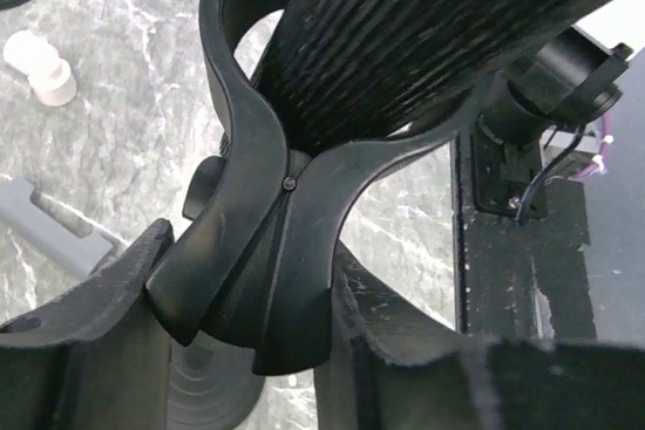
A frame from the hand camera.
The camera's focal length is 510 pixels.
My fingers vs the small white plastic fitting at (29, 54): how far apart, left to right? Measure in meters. left 0.205
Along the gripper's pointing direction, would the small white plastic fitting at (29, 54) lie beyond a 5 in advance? yep
